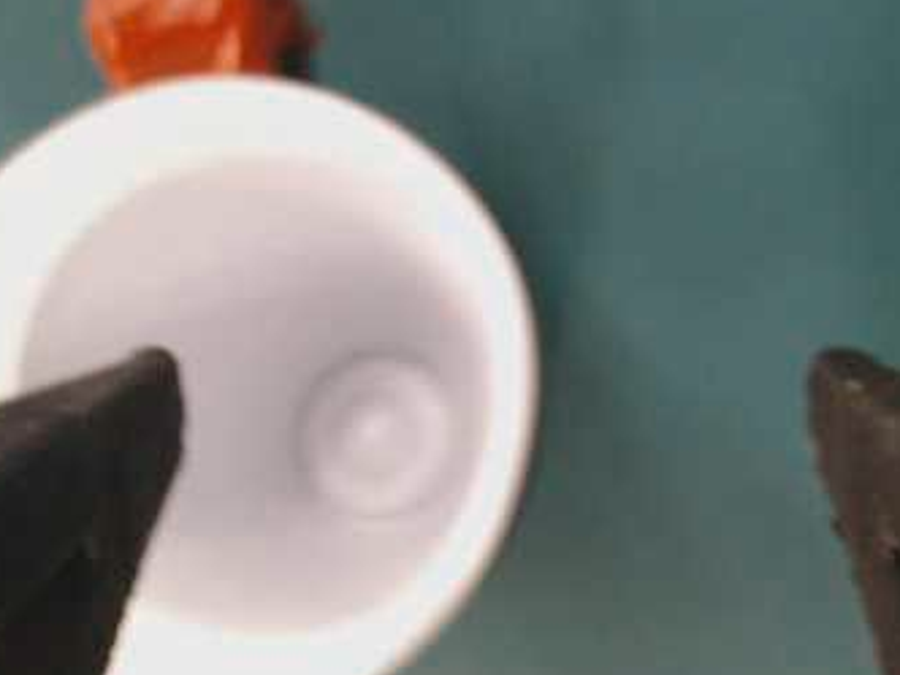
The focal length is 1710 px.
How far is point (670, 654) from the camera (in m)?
0.304
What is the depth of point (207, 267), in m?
0.239
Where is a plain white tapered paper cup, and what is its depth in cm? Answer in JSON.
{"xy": [242, 391], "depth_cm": 26.6}
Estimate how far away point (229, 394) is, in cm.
26.3
